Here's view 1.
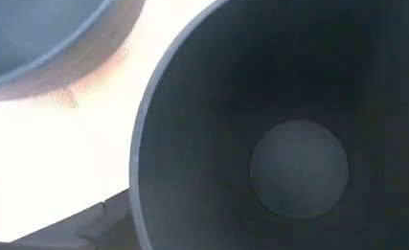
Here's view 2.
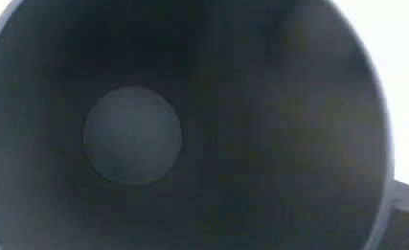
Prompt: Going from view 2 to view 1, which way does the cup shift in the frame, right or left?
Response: Right

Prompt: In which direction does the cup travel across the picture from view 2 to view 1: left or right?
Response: Right

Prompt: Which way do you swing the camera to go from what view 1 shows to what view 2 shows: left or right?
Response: Right

